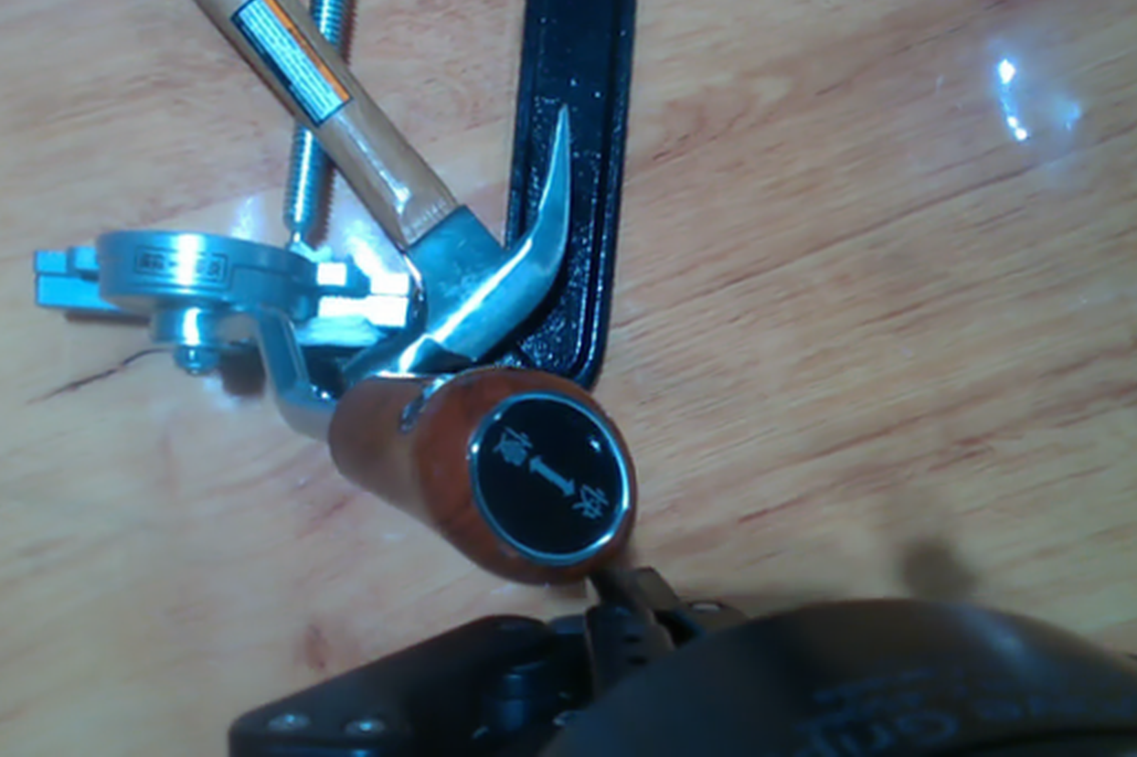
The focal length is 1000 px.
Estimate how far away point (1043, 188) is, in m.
0.421
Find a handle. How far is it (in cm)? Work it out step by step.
Pixel: (301, 62)
Edges: (287, 106), (341, 61)
Apparent size = √((341 - 287)² + (106 - 61)²) = 70 px
Real size ≈ 2.7 cm
Distance = focal length × real size / apparent size = 1000 × 2.7 / 70 = 38.6 cm
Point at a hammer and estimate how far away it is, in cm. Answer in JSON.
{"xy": [482, 281], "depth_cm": 37.9}
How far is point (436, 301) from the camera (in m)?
0.379
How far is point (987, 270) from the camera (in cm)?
42.0
